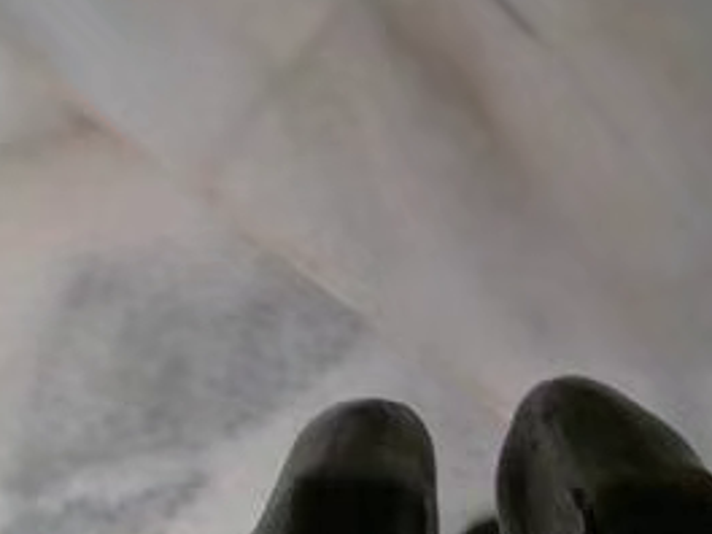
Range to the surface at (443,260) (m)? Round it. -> 0.67 meters
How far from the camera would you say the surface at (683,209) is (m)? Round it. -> 0.66 meters
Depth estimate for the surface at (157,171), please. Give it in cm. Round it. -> 69 centimeters
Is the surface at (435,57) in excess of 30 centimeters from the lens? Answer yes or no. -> Yes
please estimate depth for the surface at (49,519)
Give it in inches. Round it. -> 26 inches
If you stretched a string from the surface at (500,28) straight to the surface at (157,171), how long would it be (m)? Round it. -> 0.23 meters
